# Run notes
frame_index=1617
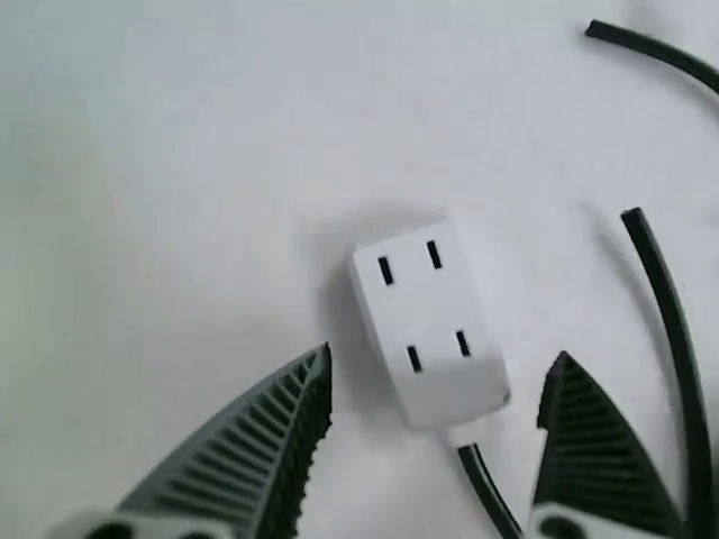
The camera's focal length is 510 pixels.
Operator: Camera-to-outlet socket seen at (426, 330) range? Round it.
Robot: 5 inches
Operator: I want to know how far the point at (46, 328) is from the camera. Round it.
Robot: 6 inches
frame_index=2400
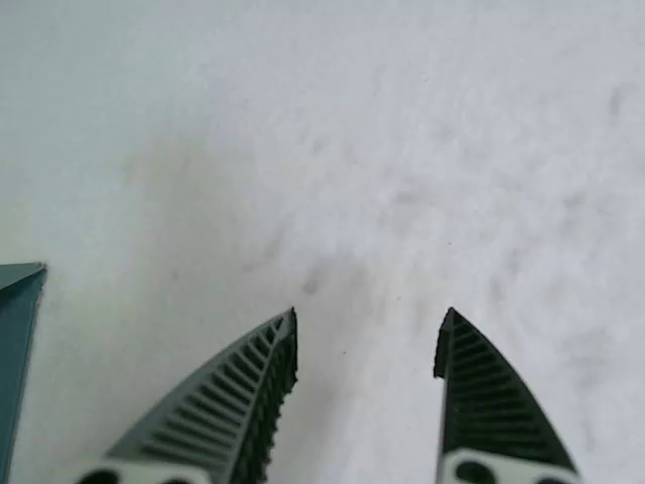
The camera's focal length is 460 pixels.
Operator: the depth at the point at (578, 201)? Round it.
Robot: 6 inches
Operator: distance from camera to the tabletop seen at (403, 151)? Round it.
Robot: 7 inches
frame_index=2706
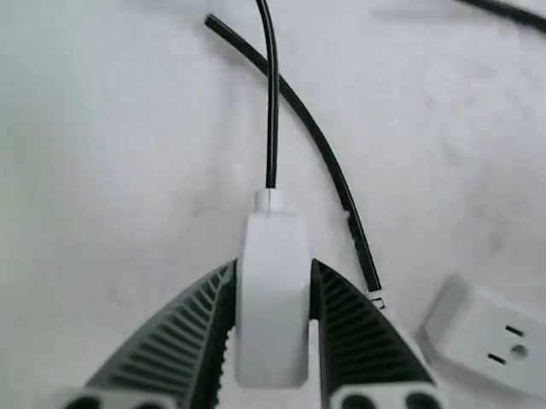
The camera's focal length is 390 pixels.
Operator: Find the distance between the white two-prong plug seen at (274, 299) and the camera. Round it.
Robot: 4 inches
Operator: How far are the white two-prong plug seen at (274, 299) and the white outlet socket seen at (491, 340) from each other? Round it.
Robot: 3 inches
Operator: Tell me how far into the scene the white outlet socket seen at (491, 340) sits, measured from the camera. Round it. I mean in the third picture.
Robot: 5 inches
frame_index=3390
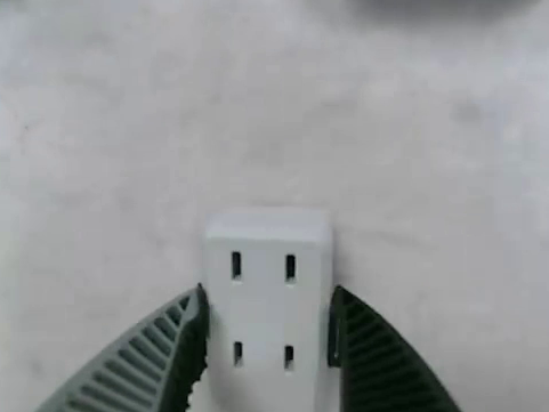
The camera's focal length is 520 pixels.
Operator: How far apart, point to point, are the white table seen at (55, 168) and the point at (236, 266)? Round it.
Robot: 2 inches
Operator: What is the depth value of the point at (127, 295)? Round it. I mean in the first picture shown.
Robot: 6 inches
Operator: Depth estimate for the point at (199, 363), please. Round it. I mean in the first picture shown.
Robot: 6 inches
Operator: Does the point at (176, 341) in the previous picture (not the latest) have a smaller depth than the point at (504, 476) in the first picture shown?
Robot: yes
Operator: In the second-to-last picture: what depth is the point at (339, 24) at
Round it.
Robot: 5 inches
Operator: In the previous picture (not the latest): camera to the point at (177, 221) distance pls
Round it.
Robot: 6 inches
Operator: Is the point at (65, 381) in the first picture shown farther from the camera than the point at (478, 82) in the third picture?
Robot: yes
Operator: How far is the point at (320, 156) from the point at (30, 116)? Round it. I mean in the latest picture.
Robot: 3 inches
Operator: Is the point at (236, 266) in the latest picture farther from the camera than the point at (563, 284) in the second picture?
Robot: no
